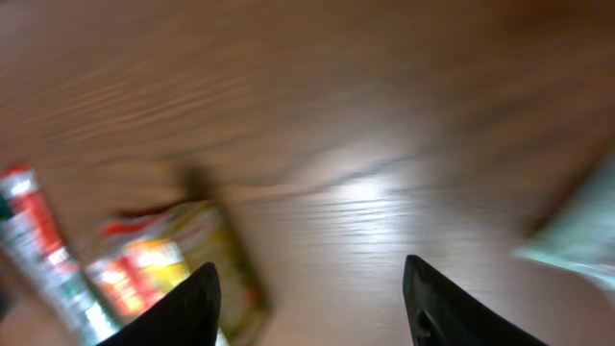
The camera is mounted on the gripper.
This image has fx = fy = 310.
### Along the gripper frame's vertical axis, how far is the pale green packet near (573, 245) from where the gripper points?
down: 1.1in

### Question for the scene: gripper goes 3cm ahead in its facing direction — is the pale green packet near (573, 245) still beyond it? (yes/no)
yes

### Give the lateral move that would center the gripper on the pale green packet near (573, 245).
right: 5.4in

